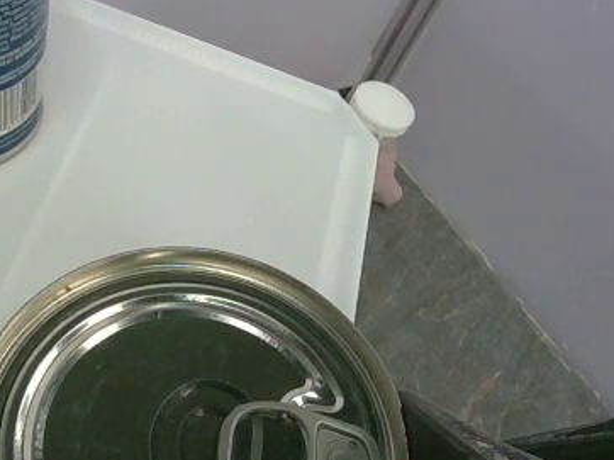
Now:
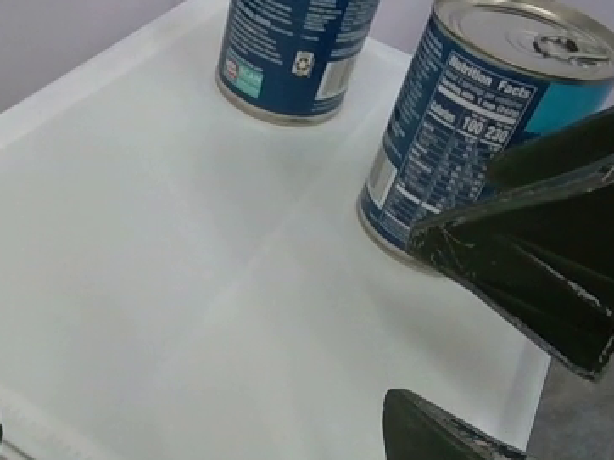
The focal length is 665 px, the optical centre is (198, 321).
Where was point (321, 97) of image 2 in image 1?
[0, 133]
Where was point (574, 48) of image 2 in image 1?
moved
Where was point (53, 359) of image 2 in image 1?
out of view
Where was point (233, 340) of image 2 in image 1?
out of view
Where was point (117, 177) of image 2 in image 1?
out of view
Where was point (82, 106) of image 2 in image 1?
out of view
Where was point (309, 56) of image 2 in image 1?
out of view
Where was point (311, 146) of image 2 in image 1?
[0, 208]
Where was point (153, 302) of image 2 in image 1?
out of view
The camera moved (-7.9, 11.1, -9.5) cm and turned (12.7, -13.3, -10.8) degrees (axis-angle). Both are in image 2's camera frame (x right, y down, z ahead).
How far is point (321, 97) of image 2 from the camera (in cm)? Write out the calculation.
Same point in image 1: (0, 133)
Lens distortion: small
Corrected for the turn = (0, 133) rotated by (-12.7, 13.3, 10.8) degrees = (186, 272)
Shift in y = 272 − 97 = 175 px
Pixels from centre = 272 − 321 = -49 px
Depth = (focal length × move down − pixels from centre × move ahead) / shift = (665 × 11.1 − (-49) × (-9.5)) / 175 = (7381.5 − 465.5) / 175 = 6916 / 175 = 39.5 cm
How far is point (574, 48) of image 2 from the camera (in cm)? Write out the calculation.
Same point in image 1: it moved, so can't triangulate
Depth by eye ≈ 27.4 cm
